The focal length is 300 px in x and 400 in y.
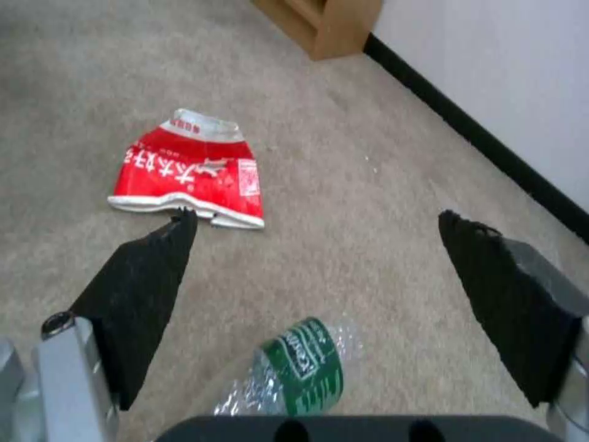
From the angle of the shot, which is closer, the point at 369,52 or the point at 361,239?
the point at 361,239

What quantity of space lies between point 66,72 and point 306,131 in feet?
1.18

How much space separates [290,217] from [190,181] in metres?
0.13

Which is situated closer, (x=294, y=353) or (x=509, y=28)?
(x=294, y=353)

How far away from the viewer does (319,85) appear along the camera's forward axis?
69.1 cm

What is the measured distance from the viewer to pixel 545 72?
742 mm

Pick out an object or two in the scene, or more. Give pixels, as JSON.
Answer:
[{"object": "crushed clear plastic bottle", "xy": [289, 374]}]

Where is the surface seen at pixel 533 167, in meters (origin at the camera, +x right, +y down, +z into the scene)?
(0.661, -0.114, 0.819)

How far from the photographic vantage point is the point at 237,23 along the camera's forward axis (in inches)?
27.70

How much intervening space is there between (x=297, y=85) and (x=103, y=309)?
0.62 metres

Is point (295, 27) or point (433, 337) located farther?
point (295, 27)

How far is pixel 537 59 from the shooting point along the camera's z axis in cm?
74.4

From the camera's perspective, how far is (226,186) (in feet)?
1.19

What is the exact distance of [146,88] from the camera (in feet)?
1.43

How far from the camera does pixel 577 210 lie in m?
0.79

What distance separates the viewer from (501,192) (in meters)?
0.77

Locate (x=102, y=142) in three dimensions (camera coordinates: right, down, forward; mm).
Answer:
(-225, -70, 348)

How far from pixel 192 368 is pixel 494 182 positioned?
32.77 inches
